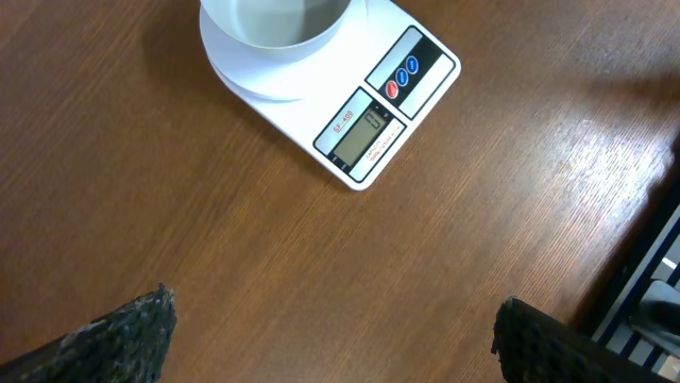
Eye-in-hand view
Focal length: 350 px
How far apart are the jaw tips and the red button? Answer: 0.251m
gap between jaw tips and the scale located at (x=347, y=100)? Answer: 0.238m
